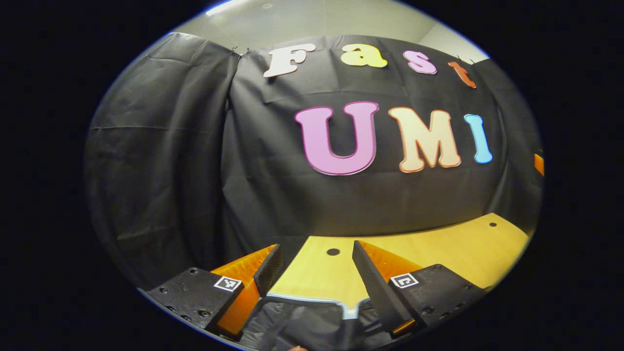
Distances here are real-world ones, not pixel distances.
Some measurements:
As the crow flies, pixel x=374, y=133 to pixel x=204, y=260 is 90.7 cm.
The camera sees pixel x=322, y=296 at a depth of 30.5 cm.
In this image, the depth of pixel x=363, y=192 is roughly 57.5 cm.
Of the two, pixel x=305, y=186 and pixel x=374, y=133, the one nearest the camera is pixel x=374, y=133.
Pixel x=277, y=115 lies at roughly 59.4 cm from the camera.
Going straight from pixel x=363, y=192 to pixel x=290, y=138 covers 37.3 cm.
